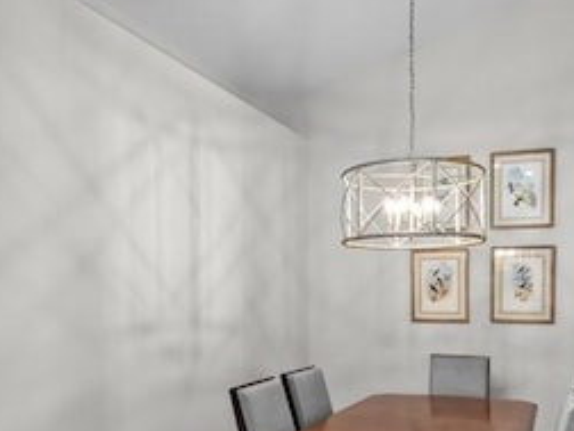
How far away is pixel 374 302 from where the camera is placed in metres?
4.88

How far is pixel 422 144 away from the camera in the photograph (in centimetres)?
487

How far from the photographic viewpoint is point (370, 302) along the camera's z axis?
16.0 ft

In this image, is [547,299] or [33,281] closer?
[33,281]

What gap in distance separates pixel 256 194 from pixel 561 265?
2202mm

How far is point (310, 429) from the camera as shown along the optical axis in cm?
275

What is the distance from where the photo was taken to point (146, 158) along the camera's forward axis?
3.40 meters

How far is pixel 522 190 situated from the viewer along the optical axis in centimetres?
448

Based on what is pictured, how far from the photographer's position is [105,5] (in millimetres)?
3697

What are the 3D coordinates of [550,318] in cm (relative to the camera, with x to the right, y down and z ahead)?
(187, 73, 425)

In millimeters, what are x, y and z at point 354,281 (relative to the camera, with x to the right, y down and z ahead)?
(548, 546, 4954)

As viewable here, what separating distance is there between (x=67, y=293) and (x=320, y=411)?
136cm

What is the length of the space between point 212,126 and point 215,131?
3cm

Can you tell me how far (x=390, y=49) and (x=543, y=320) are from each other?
2325mm

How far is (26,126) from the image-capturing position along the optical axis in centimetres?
270

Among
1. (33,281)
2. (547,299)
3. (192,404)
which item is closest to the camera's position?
(33,281)

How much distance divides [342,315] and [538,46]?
95.5 inches

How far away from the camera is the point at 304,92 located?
210 inches

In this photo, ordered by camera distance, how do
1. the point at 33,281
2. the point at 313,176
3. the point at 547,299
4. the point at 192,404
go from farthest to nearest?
the point at 313,176 → the point at 547,299 → the point at 192,404 → the point at 33,281

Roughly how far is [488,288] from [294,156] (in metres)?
1.83

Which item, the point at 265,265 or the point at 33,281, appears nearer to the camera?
the point at 33,281

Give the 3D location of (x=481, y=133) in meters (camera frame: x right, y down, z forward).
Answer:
(1.45, -0.57, 4.69)

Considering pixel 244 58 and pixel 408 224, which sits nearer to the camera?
pixel 408 224
